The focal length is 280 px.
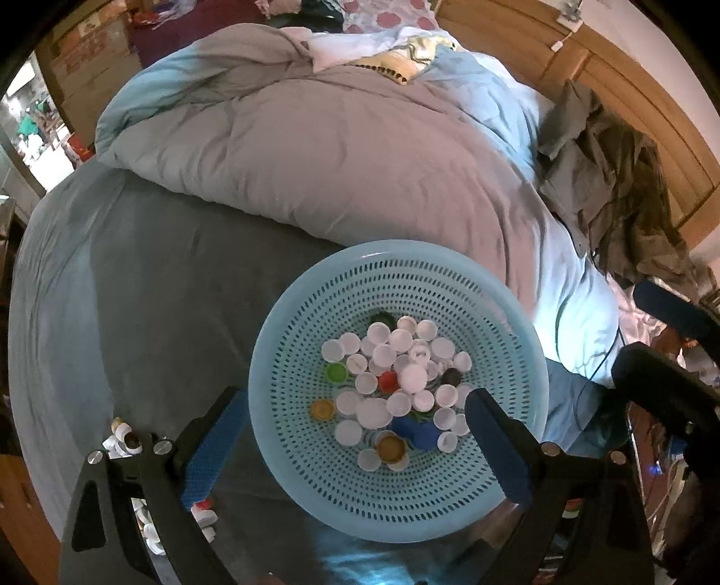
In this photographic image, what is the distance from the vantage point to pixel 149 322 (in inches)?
14.98

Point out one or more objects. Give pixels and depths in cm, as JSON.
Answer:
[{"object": "light blue perforated basket", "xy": [504, 311], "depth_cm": 33.5}, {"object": "grey-blue duvet", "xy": [342, 158], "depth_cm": 41.7}]

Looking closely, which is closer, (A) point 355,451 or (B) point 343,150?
(A) point 355,451

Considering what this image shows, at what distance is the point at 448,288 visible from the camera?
0.37 m

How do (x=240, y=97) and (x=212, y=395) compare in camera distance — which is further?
(x=240, y=97)

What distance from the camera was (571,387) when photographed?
0.40 meters

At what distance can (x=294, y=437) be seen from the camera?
0.29 metres

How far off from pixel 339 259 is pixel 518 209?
33.7cm

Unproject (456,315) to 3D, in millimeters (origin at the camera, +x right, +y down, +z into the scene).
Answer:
(147, 10, 386)

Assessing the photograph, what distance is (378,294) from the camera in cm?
38.8

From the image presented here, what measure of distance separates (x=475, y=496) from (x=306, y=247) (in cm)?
44.3

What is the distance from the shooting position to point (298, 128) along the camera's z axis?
448 mm

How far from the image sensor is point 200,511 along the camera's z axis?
26.6cm

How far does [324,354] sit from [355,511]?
0.683ft

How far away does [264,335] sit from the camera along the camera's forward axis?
0.28 metres

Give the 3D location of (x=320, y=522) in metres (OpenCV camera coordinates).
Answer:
(-0.052, 0.309, 0.309)

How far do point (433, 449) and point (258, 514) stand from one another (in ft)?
0.90

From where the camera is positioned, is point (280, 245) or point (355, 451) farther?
point (280, 245)
